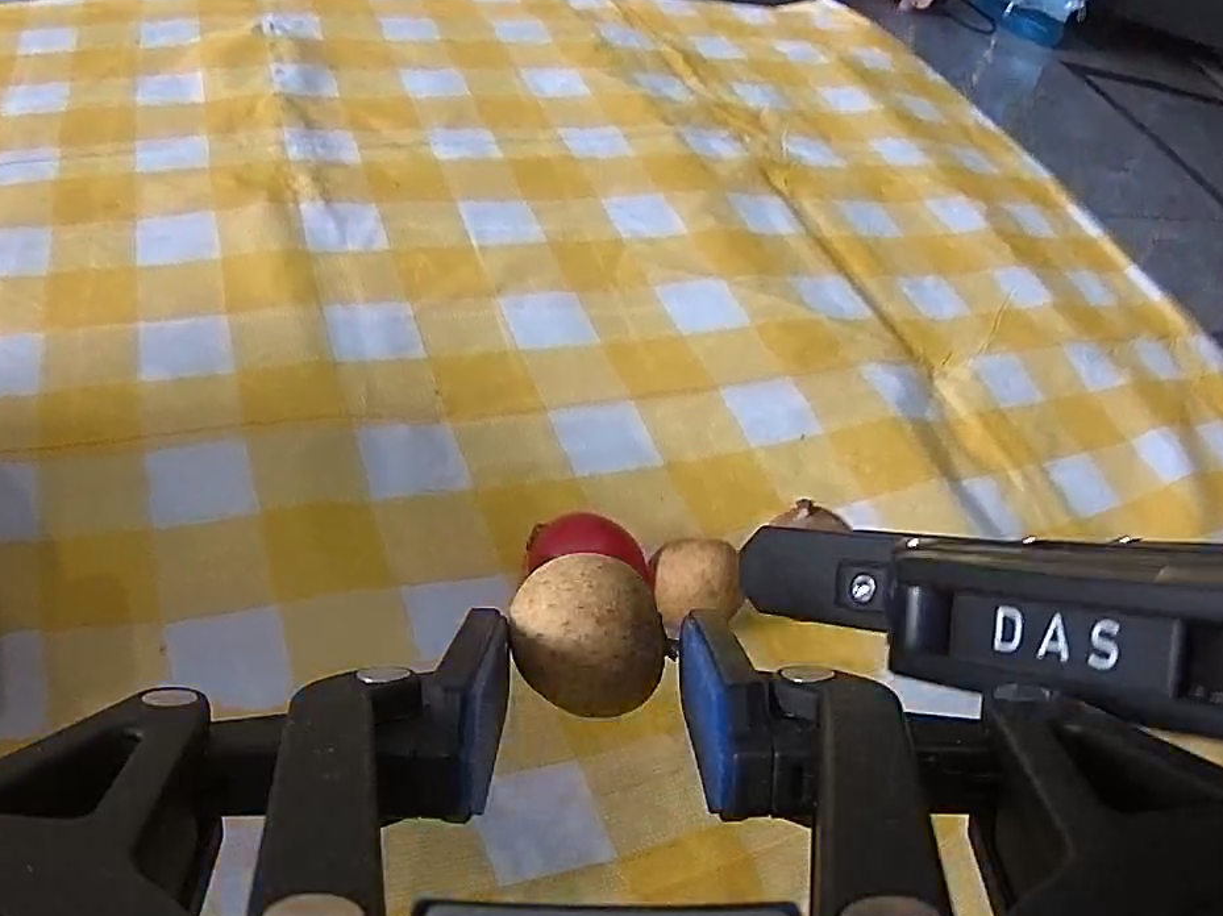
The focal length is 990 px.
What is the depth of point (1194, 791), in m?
0.073
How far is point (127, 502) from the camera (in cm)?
24.7
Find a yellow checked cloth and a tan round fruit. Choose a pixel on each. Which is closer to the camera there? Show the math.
Yellow checked cloth: at (311, 291), depth ≈ 32.5 cm
Tan round fruit: at (589, 641), depth ≈ 14.6 cm
Comparison: 14.6 < 32.5
Answer: tan round fruit
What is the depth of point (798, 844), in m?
0.229
